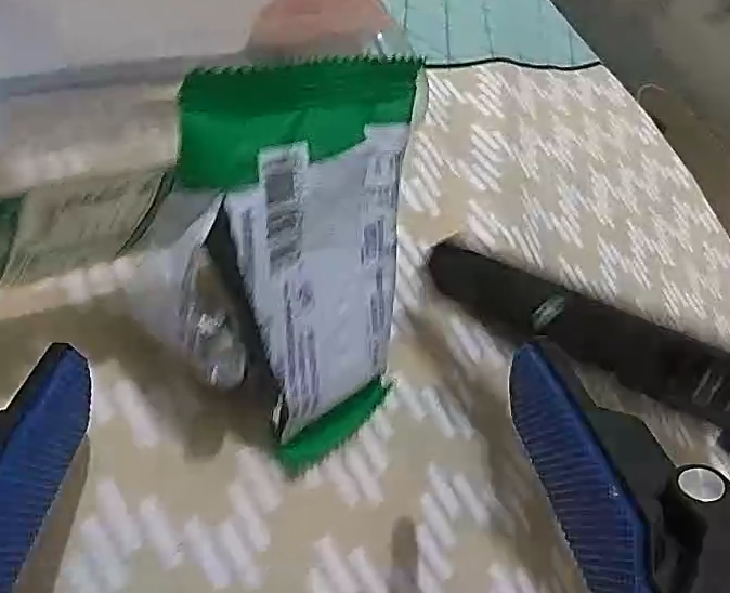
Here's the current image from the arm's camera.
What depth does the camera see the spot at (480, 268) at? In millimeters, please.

199 mm

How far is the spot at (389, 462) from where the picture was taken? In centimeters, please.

17.7 cm

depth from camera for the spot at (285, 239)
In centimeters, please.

13.7 cm

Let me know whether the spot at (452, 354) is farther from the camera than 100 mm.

yes

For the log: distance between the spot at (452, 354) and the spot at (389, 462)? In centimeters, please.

4.7 cm

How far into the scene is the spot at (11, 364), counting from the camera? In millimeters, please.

130 mm

